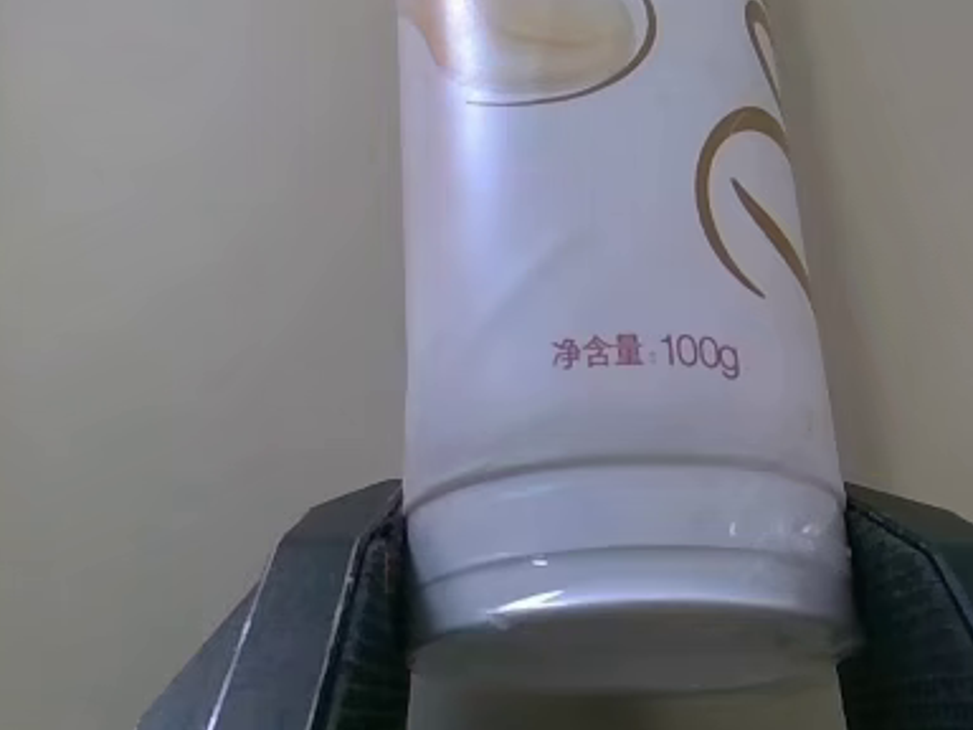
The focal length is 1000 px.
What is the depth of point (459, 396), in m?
0.09
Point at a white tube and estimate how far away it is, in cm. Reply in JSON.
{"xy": [624, 485], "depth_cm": 7.8}
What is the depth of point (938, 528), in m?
0.08
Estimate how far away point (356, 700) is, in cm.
6.7
